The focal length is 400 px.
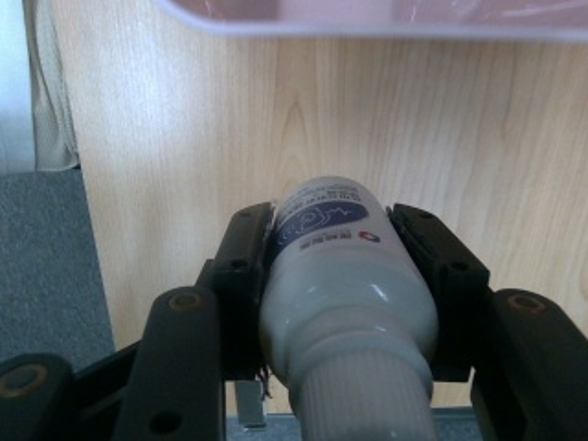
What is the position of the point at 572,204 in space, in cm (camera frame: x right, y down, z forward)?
(18.7, -1.1, 26.8)

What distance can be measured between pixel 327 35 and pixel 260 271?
0.177m

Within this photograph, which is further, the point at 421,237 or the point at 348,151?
the point at 348,151

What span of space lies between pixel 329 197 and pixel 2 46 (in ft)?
0.791

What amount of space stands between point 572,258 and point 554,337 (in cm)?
27.3

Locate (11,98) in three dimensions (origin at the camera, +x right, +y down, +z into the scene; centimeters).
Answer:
(-17.4, -7.6, 24.4)

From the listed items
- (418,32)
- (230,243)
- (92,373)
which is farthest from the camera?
(418,32)

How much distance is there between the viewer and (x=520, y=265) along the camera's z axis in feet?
0.933

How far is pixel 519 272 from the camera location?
0.942 feet

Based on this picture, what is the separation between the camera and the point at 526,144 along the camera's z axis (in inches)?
9.76

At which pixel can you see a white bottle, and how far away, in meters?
(342, 294), 0.069 meters

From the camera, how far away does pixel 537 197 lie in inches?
10.36

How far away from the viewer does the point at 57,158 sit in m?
0.299

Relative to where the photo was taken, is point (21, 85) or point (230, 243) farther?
point (21, 85)

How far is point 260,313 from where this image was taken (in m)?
0.076

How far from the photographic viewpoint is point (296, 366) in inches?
2.48

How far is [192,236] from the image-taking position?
25.6 centimetres
